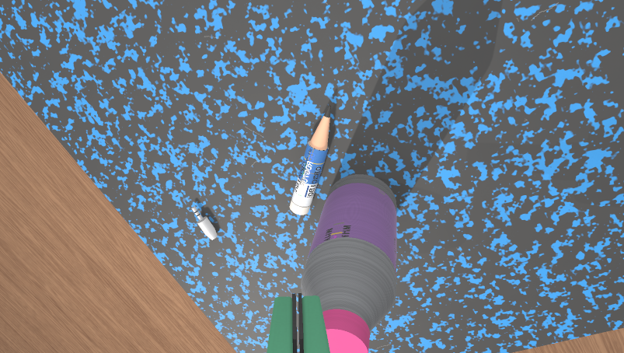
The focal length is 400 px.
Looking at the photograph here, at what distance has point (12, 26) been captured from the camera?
1.017 feet

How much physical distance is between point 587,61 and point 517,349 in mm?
249

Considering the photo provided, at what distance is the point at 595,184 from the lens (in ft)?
0.92

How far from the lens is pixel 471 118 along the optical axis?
0.28 meters

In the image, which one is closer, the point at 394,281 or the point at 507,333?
the point at 394,281

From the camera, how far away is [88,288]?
1.85m

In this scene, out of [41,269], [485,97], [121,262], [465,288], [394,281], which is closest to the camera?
[394,281]

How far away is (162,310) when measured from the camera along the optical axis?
1817mm

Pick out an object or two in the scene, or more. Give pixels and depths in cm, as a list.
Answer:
- bottle (353, 263): 22.0 cm
- plug (205, 225): 35.1 cm
- marker (311, 167): 29.8 cm

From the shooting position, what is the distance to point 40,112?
0.34 meters

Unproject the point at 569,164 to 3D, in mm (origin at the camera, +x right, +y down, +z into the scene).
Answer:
(176, -8, 278)

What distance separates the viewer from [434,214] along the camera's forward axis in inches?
12.38

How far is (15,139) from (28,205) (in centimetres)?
30.5

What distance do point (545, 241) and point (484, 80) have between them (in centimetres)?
13.6

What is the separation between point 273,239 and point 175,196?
0.310 ft

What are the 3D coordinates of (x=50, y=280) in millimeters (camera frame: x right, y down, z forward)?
(-1222, 484, 1873)

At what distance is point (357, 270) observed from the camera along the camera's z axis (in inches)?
8.58
